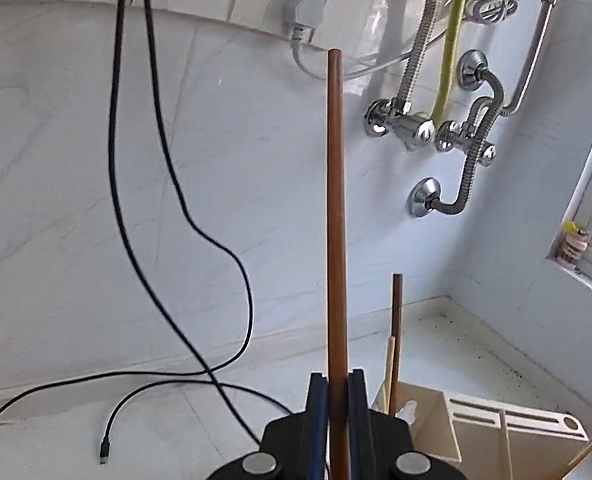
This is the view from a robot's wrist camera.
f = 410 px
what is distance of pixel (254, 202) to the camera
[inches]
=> Somewhere near 16.7 in.
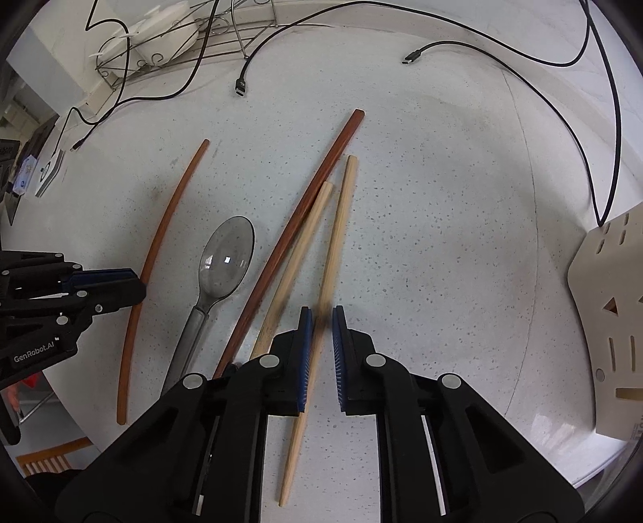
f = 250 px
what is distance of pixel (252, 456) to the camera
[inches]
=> Somewhere near 1.6 in.
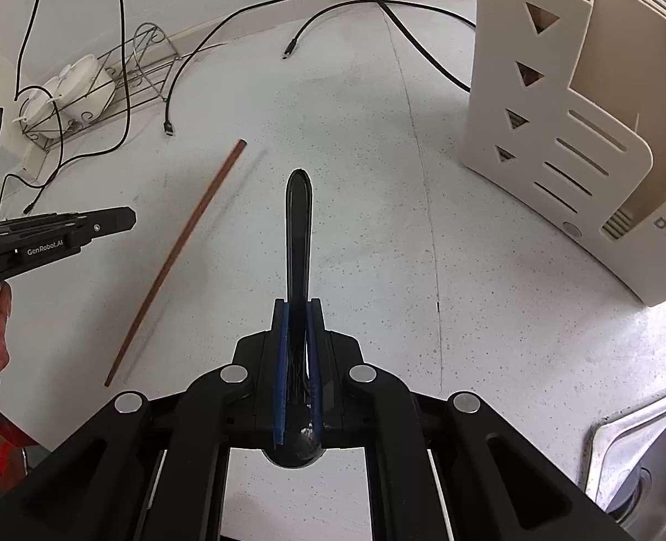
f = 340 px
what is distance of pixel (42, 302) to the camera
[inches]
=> Somewhere near 12.3 in.
